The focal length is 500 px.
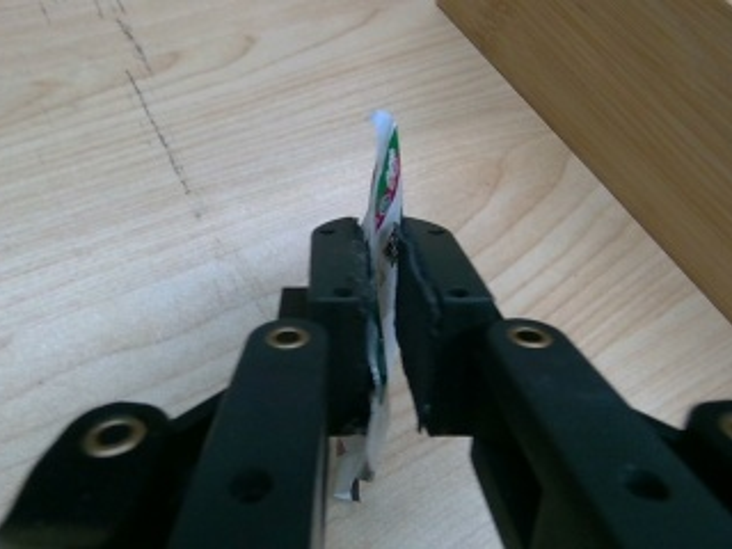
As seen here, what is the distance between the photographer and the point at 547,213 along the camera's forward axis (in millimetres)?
195

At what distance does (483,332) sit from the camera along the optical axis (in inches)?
3.24

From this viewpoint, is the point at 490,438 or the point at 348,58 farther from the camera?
the point at 348,58

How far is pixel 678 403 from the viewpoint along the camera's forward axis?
0.555 ft

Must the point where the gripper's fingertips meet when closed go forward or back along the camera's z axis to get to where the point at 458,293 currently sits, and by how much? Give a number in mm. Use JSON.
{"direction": "back", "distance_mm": 21}

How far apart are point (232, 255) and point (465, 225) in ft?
0.276

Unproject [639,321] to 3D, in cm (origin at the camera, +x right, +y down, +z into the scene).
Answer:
(9.7, 1.7, 18.1)

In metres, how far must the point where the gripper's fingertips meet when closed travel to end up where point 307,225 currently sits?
0.067

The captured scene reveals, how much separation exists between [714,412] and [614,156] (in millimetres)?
159

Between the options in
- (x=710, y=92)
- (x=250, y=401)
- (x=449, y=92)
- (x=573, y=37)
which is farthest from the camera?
(x=449, y=92)

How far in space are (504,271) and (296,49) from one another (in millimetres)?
128

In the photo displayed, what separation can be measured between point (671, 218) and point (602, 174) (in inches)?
1.22

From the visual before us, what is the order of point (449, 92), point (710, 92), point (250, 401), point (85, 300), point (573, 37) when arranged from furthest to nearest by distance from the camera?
point (449, 92) > point (573, 37) > point (710, 92) > point (85, 300) > point (250, 401)

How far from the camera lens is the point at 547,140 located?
0.214 metres

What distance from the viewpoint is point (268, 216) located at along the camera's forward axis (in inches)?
6.65

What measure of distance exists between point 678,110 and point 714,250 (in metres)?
0.051

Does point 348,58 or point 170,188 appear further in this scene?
point 348,58

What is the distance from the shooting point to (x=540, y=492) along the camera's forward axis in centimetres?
6.2

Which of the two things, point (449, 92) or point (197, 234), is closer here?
point (197, 234)

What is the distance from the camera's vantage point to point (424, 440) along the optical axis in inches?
5.75

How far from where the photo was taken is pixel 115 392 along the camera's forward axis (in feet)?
0.440

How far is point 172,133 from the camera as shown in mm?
178

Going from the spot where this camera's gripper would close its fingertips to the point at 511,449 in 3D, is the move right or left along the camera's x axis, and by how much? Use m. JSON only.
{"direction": "right", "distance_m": 0.022}

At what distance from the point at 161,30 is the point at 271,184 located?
90 mm

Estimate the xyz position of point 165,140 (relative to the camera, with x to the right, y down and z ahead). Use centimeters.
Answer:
(-7.3, -4.9, 17.6)

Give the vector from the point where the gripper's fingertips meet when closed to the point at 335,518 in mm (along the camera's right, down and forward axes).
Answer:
(-8, 68, 20)

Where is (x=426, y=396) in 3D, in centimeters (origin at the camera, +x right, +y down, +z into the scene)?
(1.0, 2.1, 8.6)
